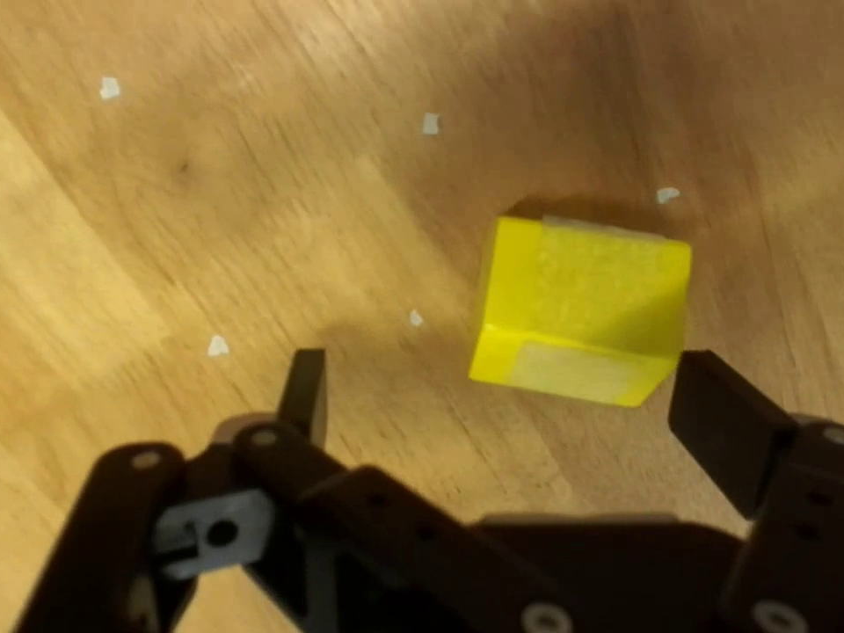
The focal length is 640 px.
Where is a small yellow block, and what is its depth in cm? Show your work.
Pixel: (585, 282)
Edges: (482, 292), (683, 328)
Span in the image = sqrt((683 - 482)^2 + (328 - 292)^2) = 204 px
Real span: about 4.0 cm
Depth = focal length * real span / span in the image = 640 * 4.0 / 204 = 12.5 cm
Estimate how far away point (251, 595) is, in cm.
22.2
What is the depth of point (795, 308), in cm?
16.1
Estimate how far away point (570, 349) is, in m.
0.13
